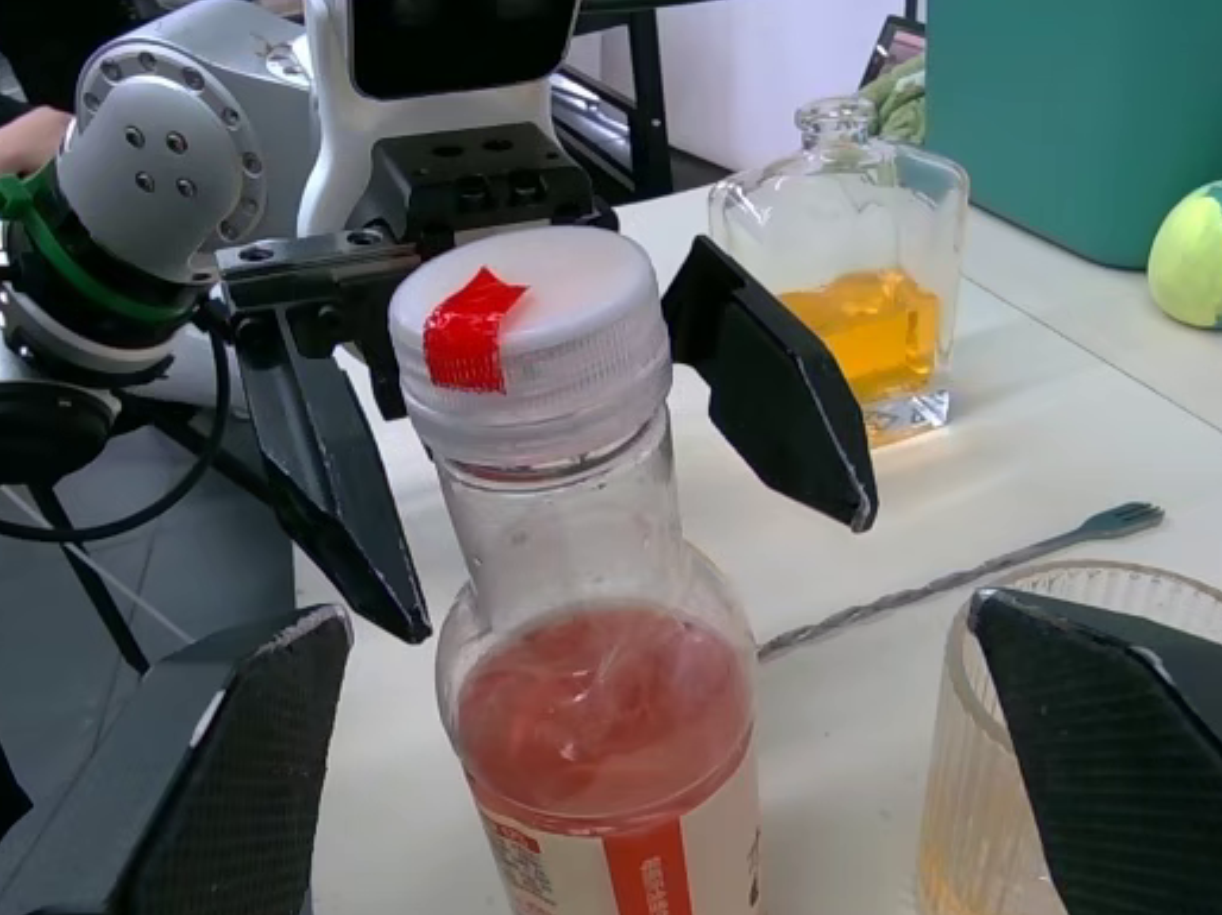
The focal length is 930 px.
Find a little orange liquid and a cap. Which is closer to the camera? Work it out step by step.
Little orange liquid: at (607, 721), depth ≈ 15.9 cm
Cap: at (528, 331), depth ≈ 11.9 cm
Depths: 11.9 < 15.9
Closer to the camera: cap
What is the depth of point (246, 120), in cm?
24.3
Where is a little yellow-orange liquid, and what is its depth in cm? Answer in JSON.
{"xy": [871, 317], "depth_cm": 38.4}
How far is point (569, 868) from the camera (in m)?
0.175
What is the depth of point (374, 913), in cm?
27.2
